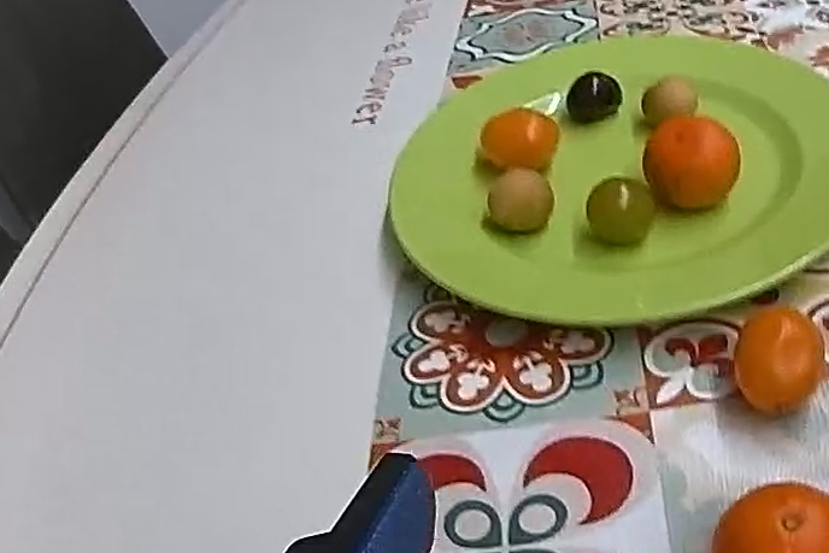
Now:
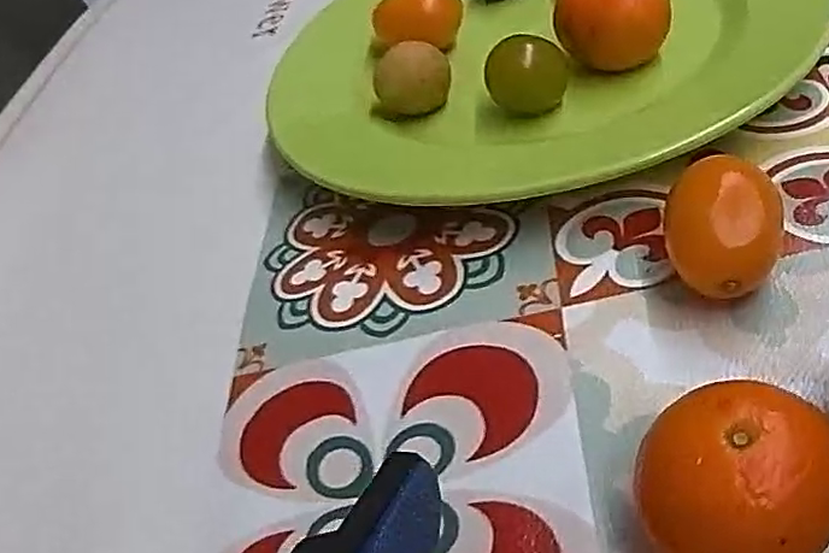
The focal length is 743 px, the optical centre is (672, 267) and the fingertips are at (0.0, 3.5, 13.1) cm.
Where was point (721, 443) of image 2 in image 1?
[776, 525]
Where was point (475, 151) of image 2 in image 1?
[576, 273]
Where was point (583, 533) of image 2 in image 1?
out of view
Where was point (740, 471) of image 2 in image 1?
[787, 542]
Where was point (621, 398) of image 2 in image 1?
[695, 484]
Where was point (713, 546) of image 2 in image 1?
out of view
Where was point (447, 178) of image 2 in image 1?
[555, 298]
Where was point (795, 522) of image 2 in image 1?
out of view
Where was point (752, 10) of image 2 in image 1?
[808, 163]
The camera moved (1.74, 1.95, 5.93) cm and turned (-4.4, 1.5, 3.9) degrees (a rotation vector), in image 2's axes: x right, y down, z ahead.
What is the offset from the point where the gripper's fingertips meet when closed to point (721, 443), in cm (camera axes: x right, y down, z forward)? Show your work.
Same point in image 1: (776, 525)
Lens distortion: too large to triangulate
Estimated depth ~ 12.4 cm
Right of the camera = (x - centre x) * depth / focal length = (721 - 672) * 12.4 / 743 = 0.8 cm
Down from the camera = (y - centre y) * depth / focal length = (443 - 267) * 12.4 / 743 = 2.9 cm
Offset = (right, down, depth) - fingertips = (0.8, 2.9, 12.4) - (0.0, 3.5, 13.1) = (0.8, -0.6, -0.7) cm
Between the fingers? yes
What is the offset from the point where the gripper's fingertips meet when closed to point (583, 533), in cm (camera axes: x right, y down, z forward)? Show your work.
Same point in image 1: out of view, so can't triangulate
Estimated depth ~ 14.9 cm
Right of the camera ~ -1.9 cm
Down from the camera ~ 5.6 cm
Offset = (right, down, depth) - fingertips = (-1.9, 5.6, 14.9) - (0.0, 3.5, 13.1) = (-1.9, 2.1, 1.8) cm
Between the fingers? no
